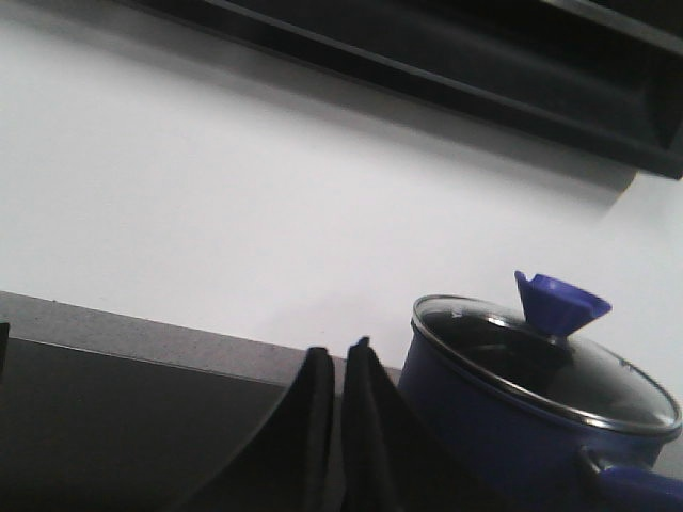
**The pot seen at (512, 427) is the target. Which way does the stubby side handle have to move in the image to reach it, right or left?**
left

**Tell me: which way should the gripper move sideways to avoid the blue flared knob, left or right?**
left

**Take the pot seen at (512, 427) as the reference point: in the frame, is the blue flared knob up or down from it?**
up

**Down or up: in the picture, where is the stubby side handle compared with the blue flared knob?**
down

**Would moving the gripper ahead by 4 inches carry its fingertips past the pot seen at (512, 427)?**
no

